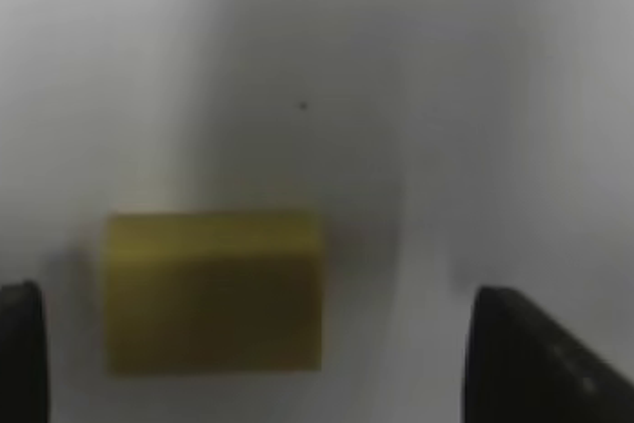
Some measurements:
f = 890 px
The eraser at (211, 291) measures 3.1 centimeters across.
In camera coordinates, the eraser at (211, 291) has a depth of 12.5 centimeters.
